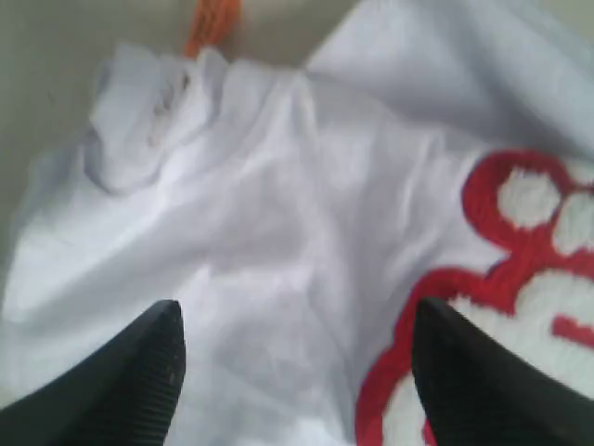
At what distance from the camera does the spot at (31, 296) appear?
Looks like 7.8 in.
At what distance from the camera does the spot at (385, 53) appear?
Looks like 7.6 in.
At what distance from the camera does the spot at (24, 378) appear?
Looks like 8.1 in.
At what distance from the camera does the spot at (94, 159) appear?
Looks like 7.5 in.
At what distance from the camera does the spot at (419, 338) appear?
Looks like 4.2 in.
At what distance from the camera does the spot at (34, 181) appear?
Looks like 7.8 in.
